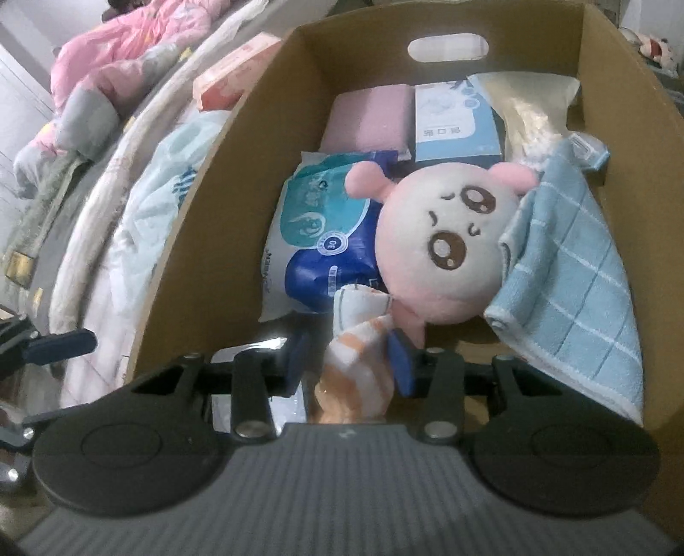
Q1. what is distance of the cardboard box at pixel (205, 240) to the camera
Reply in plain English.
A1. It's roughly 18.9cm from the lens.

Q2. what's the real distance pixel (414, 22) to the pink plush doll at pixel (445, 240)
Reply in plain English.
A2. Estimated: 23.0cm.

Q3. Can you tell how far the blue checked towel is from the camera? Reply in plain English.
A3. Depth: 15.2cm.

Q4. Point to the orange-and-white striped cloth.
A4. (355, 364)

